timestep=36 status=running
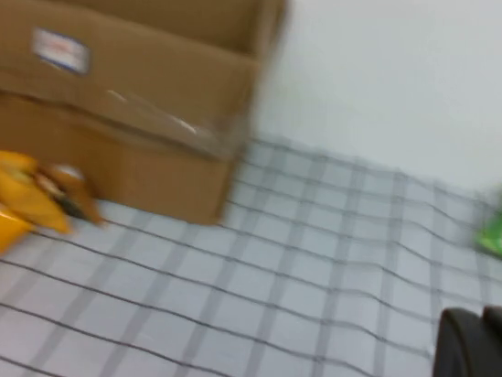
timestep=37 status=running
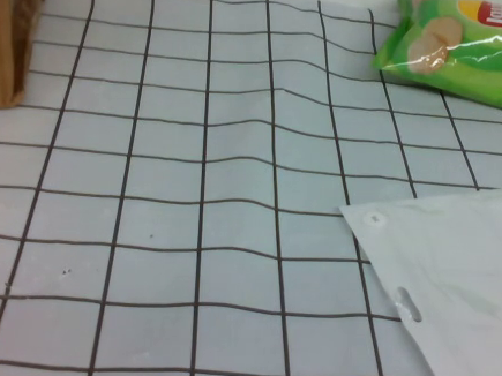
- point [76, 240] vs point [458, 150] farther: point [458, 150]
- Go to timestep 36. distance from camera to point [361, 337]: 46 cm
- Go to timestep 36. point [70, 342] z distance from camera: 41 cm
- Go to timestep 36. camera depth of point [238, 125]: 46 cm
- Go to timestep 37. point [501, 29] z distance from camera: 55 cm
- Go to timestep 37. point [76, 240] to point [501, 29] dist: 36 cm
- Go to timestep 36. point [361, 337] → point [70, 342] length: 23 cm
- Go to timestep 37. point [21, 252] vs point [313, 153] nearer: point [21, 252]
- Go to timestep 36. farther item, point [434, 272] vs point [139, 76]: point [434, 272]
